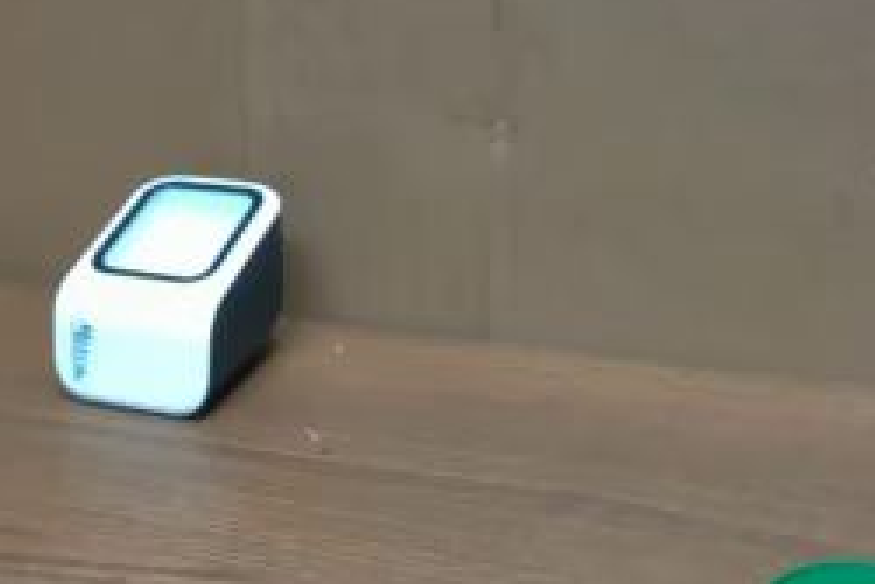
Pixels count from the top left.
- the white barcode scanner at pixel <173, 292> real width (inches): 4.3
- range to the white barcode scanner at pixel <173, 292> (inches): 21.7
